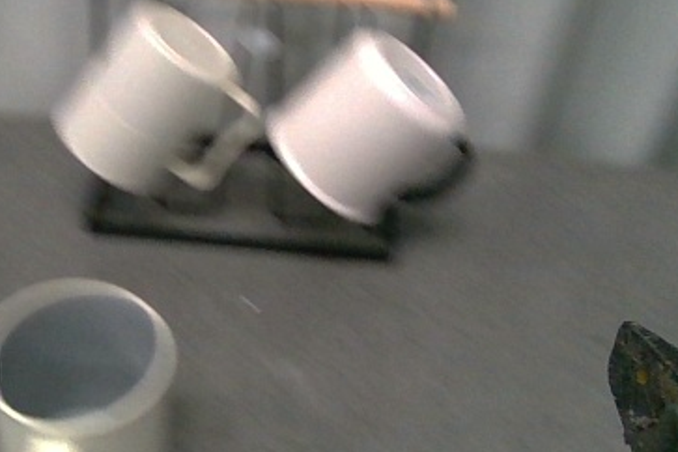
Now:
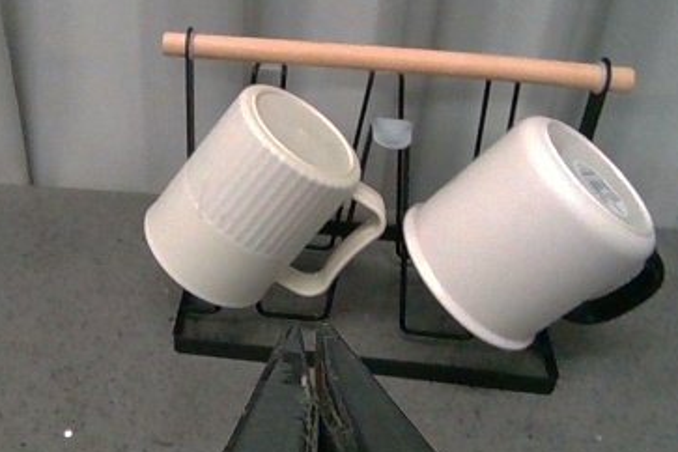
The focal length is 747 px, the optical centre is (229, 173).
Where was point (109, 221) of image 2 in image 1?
[28, 135]
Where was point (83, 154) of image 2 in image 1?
[7, 80]
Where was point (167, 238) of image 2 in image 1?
[75, 128]
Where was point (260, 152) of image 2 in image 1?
[150, 51]
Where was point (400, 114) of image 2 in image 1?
[274, 34]
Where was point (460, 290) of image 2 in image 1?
[314, 169]
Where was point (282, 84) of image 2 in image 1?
[175, 9]
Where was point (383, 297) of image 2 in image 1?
[262, 192]
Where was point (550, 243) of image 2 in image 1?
[374, 125]
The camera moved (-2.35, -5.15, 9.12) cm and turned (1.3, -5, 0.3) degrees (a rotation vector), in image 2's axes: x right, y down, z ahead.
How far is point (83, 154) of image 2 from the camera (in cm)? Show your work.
Same point in image 1: (7, 80)
Lens distortion: small
Without the rotation = (7, 80) rotated by (-1.3, 5, -0.3) degrees = (76, 100)
Shift in y = 100 - 154 = -54 px
Pixels from centre = 100 - 173 = -73 px
Depth = (focal length · move down - pixels from centre · move ahead) / shift = (747 · (-5.15) - (-73) · 9.12) / (-54) = (-3847.05 - (-665.76)) / (-54) = -3181.29 / (-54) = 58.9 cm
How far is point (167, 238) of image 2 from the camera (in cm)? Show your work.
Same point in image 1: (75, 128)
Lens distortion: small
Without the rotation = (75, 128) rotated by (-1.3, 5, -0.3) degrees = (142, 146)
Shift in y = 146 - 238 = -92 px
Pixels from centre = 146 - 173 = -27 px
Depth = (focal length · move down - pixels from centre · move ahead) / shift = (747 · (-5.15) - (-27) · 9.12) / (-92) = (-3847.05 - (-246.24)) / (-92) = -3600.81 / (-92) = 39.1 cm
